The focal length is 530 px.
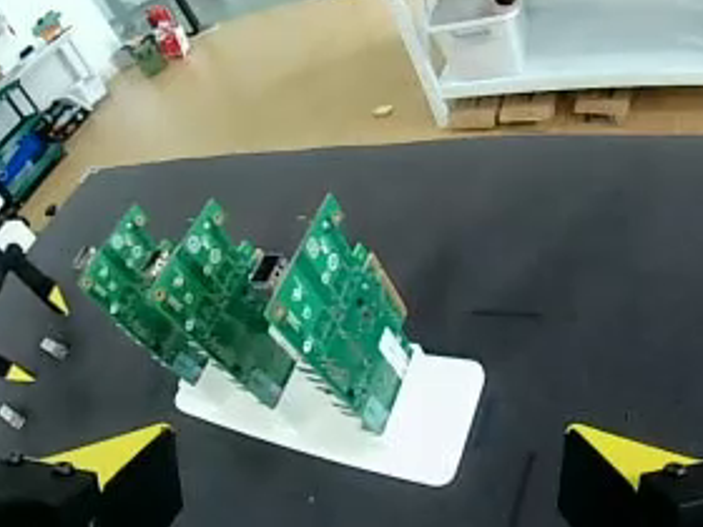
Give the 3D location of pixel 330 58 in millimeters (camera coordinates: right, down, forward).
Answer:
(-117, -1022, 2518)

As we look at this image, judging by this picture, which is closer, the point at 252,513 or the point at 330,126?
the point at 252,513

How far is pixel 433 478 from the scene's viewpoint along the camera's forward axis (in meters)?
0.272

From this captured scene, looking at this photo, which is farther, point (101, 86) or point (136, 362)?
point (101, 86)

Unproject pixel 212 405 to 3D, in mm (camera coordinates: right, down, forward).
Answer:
(-104, 105, 374)

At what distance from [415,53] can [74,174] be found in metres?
2.507

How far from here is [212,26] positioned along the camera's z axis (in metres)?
3.972

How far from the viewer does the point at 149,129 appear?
295.2 centimetres

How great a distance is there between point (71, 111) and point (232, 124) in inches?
81.62

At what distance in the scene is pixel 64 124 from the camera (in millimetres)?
3589

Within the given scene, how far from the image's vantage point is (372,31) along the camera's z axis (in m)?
2.556

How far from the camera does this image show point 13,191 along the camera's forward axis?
121.68 inches

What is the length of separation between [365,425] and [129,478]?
0.202 metres

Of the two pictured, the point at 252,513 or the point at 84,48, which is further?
the point at 84,48

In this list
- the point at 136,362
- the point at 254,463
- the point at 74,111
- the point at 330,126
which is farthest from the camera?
the point at 74,111

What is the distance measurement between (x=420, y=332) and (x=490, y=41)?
1.360 meters

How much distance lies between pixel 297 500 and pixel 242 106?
250.0cm

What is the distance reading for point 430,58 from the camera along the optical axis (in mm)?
1713

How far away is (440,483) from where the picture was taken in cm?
26.8

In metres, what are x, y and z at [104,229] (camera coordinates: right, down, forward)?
(-0.332, -0.043, 0.656)

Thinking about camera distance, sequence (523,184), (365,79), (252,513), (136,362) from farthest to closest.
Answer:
(365,79)
(136,362)
(523,184)
(252,513)

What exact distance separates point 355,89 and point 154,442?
2239mm

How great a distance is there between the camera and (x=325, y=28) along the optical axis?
2.860 meters
